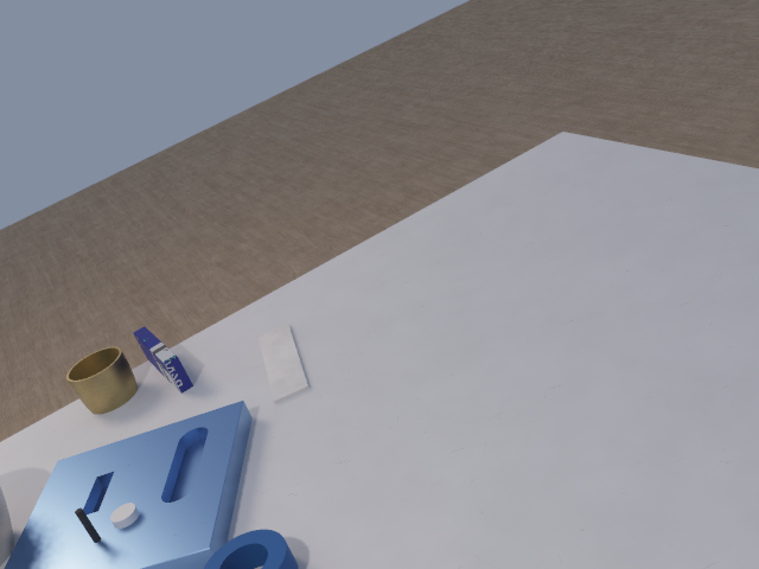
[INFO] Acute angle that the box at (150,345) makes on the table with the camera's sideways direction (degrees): 59 deg
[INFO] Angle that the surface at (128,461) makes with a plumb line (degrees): 90 deg
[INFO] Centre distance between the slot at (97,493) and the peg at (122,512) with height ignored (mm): 57 mm
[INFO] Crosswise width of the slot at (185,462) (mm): 25 mm
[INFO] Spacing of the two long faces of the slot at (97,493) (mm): 15 mm
